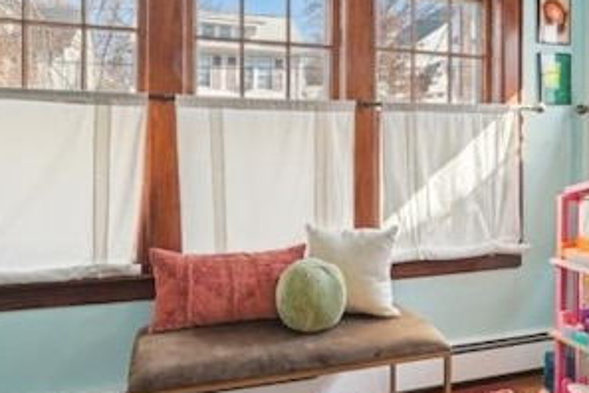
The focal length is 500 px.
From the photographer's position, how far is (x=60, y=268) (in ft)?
7.27

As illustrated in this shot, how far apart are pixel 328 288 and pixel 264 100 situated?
3.01ft

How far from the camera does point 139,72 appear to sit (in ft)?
7.60

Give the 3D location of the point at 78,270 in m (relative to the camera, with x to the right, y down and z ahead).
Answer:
(-0.89, 0.30, 2.23)

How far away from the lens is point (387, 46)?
2617 millimetres

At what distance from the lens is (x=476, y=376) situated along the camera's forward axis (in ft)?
9.00

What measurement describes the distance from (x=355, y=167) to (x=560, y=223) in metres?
1.02

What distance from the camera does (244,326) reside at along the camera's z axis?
2.09 meters

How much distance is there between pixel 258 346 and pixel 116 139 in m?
1.07

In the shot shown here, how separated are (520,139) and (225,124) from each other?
1665mm

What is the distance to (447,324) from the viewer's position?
2.72 metres

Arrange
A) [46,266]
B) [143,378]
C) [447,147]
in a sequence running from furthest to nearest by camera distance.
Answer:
[447,147] > [46,266] > [143,378]

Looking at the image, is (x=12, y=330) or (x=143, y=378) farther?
(x=12, y=330)

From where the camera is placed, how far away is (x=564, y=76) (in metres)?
2.77

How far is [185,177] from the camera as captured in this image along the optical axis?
7.61ft

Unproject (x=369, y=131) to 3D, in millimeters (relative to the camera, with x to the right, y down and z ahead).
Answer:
(398, -335, 2531)

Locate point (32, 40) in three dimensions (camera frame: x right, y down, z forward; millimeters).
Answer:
(-1113, -680, 2247)

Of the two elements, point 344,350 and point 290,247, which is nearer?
point 344,350

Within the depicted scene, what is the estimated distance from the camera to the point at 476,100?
110 inches

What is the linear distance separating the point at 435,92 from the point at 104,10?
172 cm

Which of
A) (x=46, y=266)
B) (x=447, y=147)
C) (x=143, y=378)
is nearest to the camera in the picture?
(x=143, y=378)

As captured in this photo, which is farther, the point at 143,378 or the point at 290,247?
the point at 290,247

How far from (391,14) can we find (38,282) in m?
2.10
